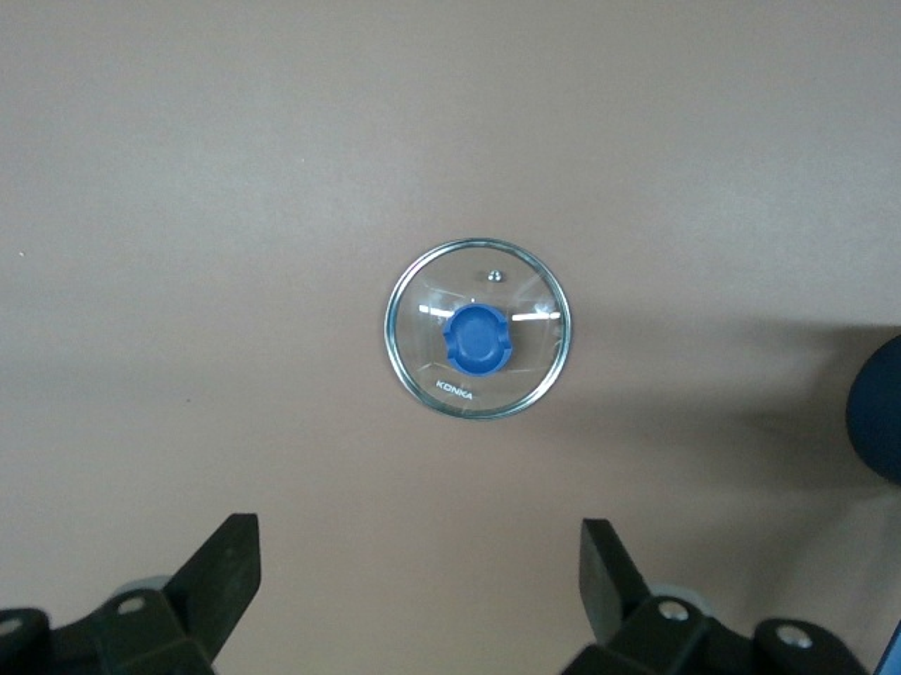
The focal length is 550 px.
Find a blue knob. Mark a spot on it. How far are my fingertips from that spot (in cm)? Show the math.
Where the fingertips would meet: at (420, 549), depth ≈ 16.4 cm
Blue knob: at (476, 331), depth ≈ 45.5 cm
Ahead = object depth − fingertip depth = 45.5 − 16.4 = 29.1 cm
Right of the fingertips ≈ 2.8 cm
Down from the fingertips ≈ -7.3 cm
Straight-line distance = √(ahead² + right² + down²) = √(29.1² + 2.8² + (-7.3)²) = 30.1 cm
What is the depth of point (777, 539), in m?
0.543
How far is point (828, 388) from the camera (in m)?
0.518
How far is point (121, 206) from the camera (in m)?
0.508
